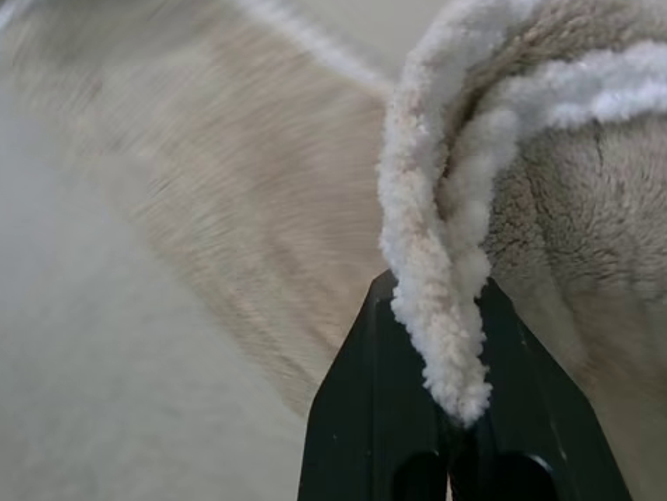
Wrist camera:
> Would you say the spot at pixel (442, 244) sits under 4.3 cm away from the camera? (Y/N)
N
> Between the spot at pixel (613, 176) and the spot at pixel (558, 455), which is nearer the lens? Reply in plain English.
The spot at pixel (558, 455) is in front.
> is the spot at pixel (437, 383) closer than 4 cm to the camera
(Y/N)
N
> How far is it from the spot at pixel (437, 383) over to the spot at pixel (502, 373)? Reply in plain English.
I get 0.8 cm.
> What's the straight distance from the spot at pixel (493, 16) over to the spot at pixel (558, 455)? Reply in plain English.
I get 5.7 cm.
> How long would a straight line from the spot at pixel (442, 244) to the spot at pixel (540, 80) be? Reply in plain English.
I get 3.3 cm.
